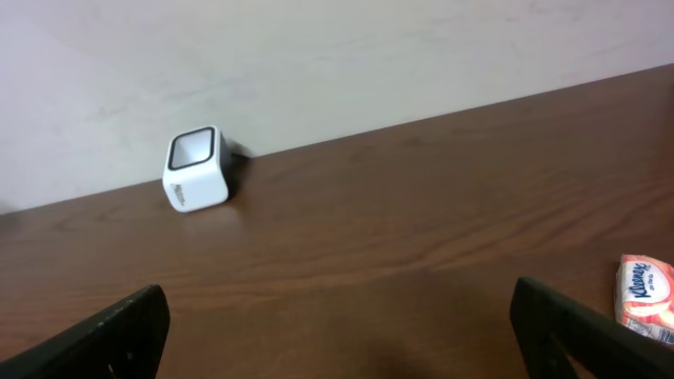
From the camera, how far is the spot at pixel (167, 45)? I need it in inches. No need to be exact.

That's 21 inches.

How far is it from the spot at pixel (536, 101) over to the spot at pixel (369, 232)? I need it in inches. No need to be exact.

Best guess: 16 inches.

Which is the more distant of the spot at pixel (213, 83) and the spot at pixel (369, 232)?

I'd go with the spot at pixel (213, 83).

The spot at pixel (520, 62) or the spot at pixel (176, 288): which one is farther away from the camera?

I'd go with the spot at pixel (520, 62).

Work out how far the spot at pixel (373, 174) is from the camera's viewpoint. I need it in inches. No need to be exact.

Maybe 19 inches.

How far off is the spot at pixel (536, 101) from whoever took this picture? I need it in inches. No need to be exact.

It's roughly 22 inches from the lens.

How much distance lies between the spot at pixel (213, 83) and the spot at pixel (167, 45), point to point? I need it in inches. No need to be exact.

They're about 3 inches apart.

How far apart, point to point, are the spot at pixel (520, 62) and the spot at pixel (176, 288)? I need it in inches. No need to be exact.

I'd say 24 inches.

